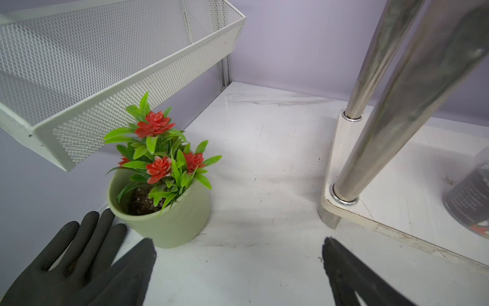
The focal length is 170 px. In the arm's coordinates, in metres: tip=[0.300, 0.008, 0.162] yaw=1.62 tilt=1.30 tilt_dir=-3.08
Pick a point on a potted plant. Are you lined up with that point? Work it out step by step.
Potted plant: at (158, 196)
Where the gripper would land if it went straight down: (244, 301)
Gap right in the image ≈ -0.078 m
Gap up in the image ≈ 0.057 m
Image right, in the arm's axes = (cos(yaw), sin(yaw)) = (cos(1.62), sin(1.62)) = (-0.049, 0.999)
Image up, in the arm's axes = (-sin(yaw), cos(yaw)) = (-0.999, -0.049)
Move = gap right × image right + gap up × image up = -0.078 × (-0.049, 0.999) + 0.057 × (-0.999, -0.049) = (-0.053, -0.081) m
Target = tip + move = (0.300, 0.008) + (-0.053, -0.081) = (0.247, -0.073) m
Length of the move = √((-0.053)² + (-0.081)²) = 0.097 m
Lined up (within 0.02 m)? 0.097 ≥ 0.02, so no
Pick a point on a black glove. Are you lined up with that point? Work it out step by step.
Black glove: at (41, 287)
Where the gripper would land if it went straight down: (244, 301)
Gap right in the image ≈ -0.220 m
Gap up in the image ≈ 0.008 m
Image right, in the arm's axes = (cos(yaw), sin(yaw)) = (cos(1.62), sin(1.62)) = (-0.049, 0.999)
Image up, in the arm's axes = (-sin(yaw), cos(yaw)) = (-0.999, -0.049)
Move = gap right × image right + gap up × image up = -0.220 × (-0.049, 0.999) + 0.008 × (-0.999, -0.049) = (0.003, -0.220) m
Target = tip + move = (0.300, 0.008) + (0.003, -0.220) = (0.303, -0.212) m
Length of the move = √(0.003² + (-0.220)²) = 0.220 m
Lined up (within 0.02 m)? 0.220 ≥ 0.02, so no
